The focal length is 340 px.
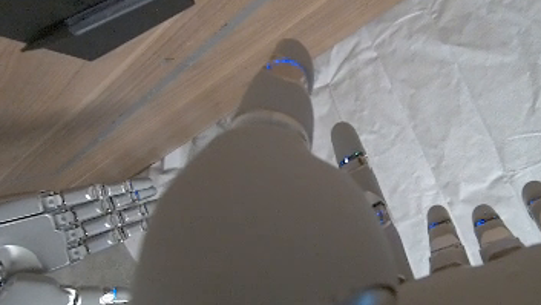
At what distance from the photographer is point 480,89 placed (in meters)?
0.507

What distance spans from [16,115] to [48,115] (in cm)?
3.4

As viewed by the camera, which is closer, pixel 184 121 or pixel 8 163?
pixel 8 163

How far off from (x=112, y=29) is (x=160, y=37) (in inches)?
7.81

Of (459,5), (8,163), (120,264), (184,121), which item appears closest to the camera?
(459,5)

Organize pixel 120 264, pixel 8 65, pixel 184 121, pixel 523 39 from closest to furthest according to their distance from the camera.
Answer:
pixel 8 65 → pixel 523 39 → pixel 184 121 → pixel 120 264

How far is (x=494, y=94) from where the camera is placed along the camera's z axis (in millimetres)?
493

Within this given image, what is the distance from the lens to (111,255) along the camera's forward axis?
3.232 ft

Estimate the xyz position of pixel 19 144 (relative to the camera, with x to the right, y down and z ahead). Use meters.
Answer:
(-0.343, -0.005, 0.595)

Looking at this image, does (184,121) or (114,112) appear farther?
(184,121)

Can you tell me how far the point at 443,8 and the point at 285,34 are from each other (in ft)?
0.876

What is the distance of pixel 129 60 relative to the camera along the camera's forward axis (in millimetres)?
470

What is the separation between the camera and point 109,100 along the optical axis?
1.816 feet

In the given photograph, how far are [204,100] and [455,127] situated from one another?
46.3 centimetres

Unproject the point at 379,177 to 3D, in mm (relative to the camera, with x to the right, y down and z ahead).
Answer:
(213, 43, 635)

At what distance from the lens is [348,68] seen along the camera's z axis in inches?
25.66

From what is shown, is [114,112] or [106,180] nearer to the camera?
[114,112]

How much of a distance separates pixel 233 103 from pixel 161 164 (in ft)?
1.071

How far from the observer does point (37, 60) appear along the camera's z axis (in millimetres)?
412

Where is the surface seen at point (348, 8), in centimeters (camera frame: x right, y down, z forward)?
(12.6, -20.8, 54.1)

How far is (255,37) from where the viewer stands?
0.523m

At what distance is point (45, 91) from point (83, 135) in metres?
0.186

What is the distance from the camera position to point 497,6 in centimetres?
48.1
